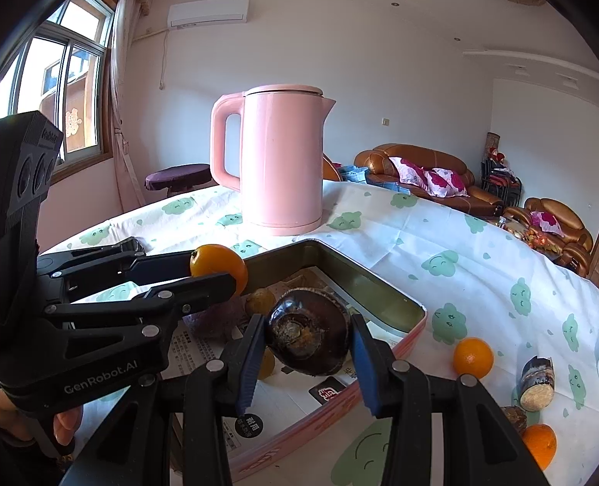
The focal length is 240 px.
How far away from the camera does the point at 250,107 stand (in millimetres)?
303

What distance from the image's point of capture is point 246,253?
0.308 m

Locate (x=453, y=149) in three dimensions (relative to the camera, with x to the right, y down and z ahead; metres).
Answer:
(2.339, -1.485, 2.881)

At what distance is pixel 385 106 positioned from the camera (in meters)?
2.391

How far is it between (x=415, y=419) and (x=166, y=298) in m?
0.105

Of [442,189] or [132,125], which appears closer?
[132,125]

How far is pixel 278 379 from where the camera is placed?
15.1cm

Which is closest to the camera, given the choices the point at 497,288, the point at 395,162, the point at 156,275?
the point at 156,275

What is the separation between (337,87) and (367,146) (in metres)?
0.799

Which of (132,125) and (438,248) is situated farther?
(132,125)

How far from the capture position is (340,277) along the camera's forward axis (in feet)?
0.789

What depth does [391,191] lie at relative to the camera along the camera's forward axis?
408 mm

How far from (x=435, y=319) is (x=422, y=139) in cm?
329.3

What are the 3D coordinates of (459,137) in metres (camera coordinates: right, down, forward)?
(2.471, -1.704, 2.817)

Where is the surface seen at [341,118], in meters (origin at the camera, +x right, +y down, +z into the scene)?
(0.456, -1.400, 2.353)

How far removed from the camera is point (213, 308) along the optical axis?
16.1 centimetres

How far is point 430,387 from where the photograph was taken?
6.1cm

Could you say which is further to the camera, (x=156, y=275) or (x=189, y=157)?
(x=189, y=157)

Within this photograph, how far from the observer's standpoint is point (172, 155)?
202.9cm

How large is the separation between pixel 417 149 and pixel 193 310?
3.105 meters

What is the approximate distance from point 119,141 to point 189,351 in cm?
228.2

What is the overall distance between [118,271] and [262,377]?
0.407 feet

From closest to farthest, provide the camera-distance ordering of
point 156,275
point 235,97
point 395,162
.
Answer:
1. point 156,275
2. point 235,97
3. point 395,162
